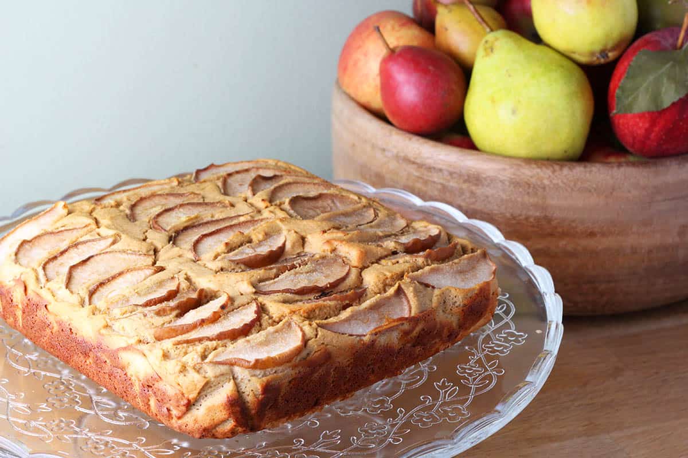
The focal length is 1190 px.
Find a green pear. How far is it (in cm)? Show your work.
Pixel: (527, 100)
Edges: (476, 55), (582, 150)
Span in pixels = √((582 - 476)² + (150 - 55)²) = 142 px
Actual span ≈ 8.7 cm
Distance = focal length × actual span / span in pixels = 1190 × 8.7 / 142 = 72.9 cm
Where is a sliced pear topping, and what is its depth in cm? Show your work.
Pixel: (265, 347)
Edges: (210, 362), (305, 336)
Span in pixels = √((305 - 210)² + (362 - 336)²) = 98 px
Actual span ≈ 4.8 cm
Distance = focal length × actual span / span in pixels = 1190 × 4.8 / 98 = 58.3 cm
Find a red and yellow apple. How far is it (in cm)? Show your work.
Pixel: (372, 52)
Edges: (348, 93), (405, 15)
Span in pixels = √((405 - 348)² + (93 - 15)²) = 97 px
Actual span ≈ 6.5 cm
Distance = focal length × actual span / span in pixels = 1190 × 6.5 / 97 = 79.7 cm
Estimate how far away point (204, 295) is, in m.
0.62
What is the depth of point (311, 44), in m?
0.93
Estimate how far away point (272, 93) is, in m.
0.93
